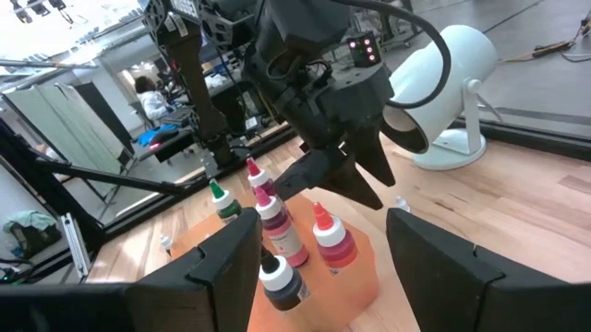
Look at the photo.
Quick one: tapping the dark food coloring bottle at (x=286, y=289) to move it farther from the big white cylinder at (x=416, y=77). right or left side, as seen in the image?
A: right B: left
A
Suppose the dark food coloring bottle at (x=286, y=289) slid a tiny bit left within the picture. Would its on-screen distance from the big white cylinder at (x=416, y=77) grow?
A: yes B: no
A
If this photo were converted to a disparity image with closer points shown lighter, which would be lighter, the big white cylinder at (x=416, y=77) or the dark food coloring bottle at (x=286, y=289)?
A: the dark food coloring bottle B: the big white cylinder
A
